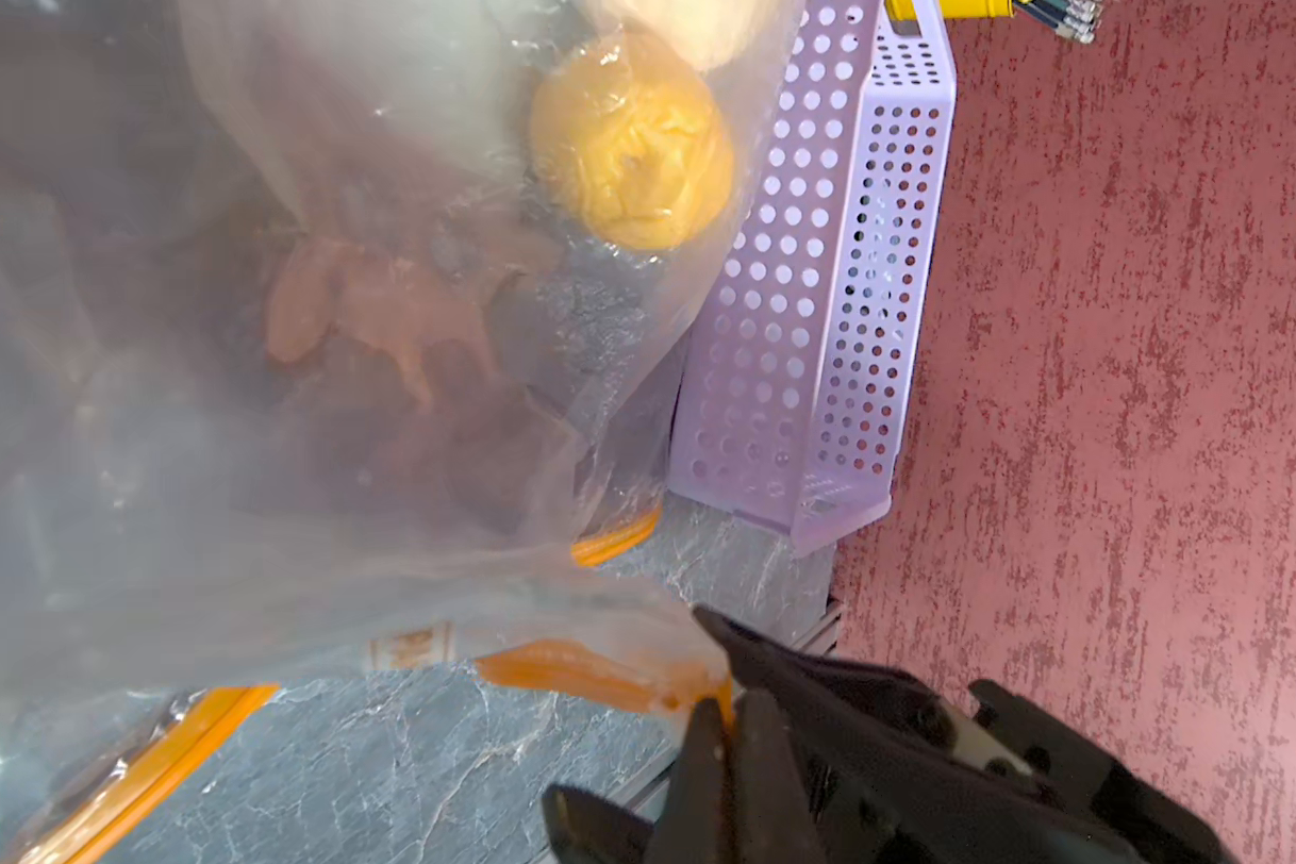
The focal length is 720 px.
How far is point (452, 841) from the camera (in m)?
0.280
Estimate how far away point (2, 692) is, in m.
0.148
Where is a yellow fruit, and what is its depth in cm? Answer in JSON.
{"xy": [630, 140], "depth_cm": 24.0}
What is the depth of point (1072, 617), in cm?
74.3
